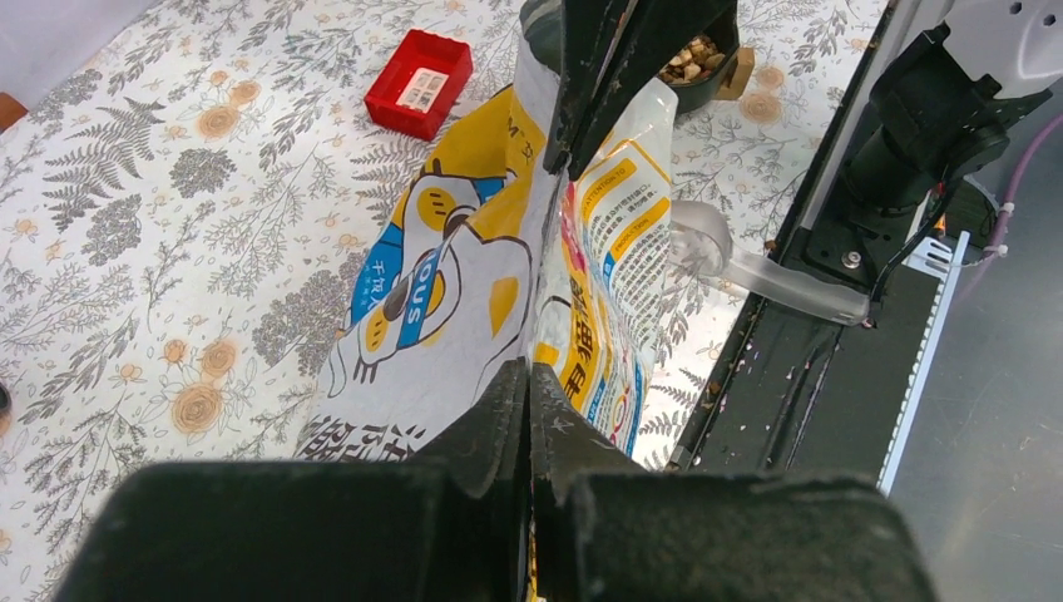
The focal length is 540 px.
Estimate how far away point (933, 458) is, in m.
0.388
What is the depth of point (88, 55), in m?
0.570
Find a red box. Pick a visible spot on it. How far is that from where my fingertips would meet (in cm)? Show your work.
Where the fingertips would meet: pixel (526, 374), depth ≈ 14.9 cm
Red box: pixel (408, 105), depth ≈ 52.8 cm
Forward = object depth - fingertip depth = 52.8 - 14.9 = 37.9 cm
Right of the fingertips ≈ -12.2 cm
Down from the fingertips ≈ -21.6 cm
Straight-line distance = √(forward² + right² + down²) = √(37.9² + (-12.2)² + (-21.6)²) = 45.3 cm
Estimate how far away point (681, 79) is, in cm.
48.0
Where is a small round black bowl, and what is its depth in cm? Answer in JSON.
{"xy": [696, 93], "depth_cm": 48.1}
